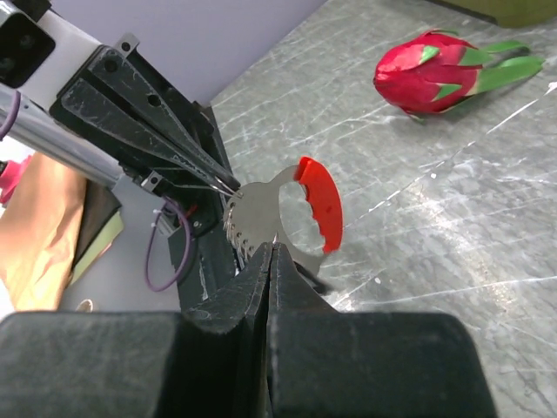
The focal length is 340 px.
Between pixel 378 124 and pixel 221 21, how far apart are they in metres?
0.447

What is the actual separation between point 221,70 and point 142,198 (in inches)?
13.61

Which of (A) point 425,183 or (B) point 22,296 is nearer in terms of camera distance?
(A) point 425,183

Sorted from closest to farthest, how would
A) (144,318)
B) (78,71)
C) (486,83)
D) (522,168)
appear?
(144,318), (78,71), (522,168), (486,83)

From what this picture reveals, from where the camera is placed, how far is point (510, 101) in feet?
1.308

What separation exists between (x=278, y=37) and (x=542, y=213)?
0.658 metres

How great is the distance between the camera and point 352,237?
0.432 m

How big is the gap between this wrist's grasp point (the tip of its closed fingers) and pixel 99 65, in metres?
0.170

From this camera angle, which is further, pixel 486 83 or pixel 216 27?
pixel 216 27

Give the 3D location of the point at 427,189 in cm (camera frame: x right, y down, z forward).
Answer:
(17.0, -2.1, 40.6)

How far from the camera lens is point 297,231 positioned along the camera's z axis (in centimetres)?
48.5

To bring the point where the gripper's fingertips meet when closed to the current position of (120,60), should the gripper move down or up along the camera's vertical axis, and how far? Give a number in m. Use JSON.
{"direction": "up", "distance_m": 0.114}

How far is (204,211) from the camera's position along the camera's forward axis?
610mm

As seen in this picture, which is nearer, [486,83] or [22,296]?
[486,83]

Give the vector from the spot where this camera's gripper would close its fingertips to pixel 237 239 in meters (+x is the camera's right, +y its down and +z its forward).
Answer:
(-0.028, 0.005, 0.092)

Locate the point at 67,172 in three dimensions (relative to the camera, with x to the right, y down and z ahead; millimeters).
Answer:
(-575, -91, 896)

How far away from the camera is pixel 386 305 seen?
0.370 meters

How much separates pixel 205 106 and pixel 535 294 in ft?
2.485

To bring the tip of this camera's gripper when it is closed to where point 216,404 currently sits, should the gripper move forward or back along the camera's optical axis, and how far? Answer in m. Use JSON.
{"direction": "back", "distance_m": 0.098}

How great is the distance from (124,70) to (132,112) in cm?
2.7

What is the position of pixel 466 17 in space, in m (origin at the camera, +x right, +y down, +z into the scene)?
(0.265, -0.275, 0.493)

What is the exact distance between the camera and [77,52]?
22.3 cm

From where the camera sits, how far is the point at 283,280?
9.8 cm

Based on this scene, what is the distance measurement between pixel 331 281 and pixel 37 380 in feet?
1.328

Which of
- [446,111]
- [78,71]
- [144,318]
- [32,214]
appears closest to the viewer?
[144,318]

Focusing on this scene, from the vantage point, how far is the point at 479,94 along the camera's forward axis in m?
0.425

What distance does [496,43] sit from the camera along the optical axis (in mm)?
446
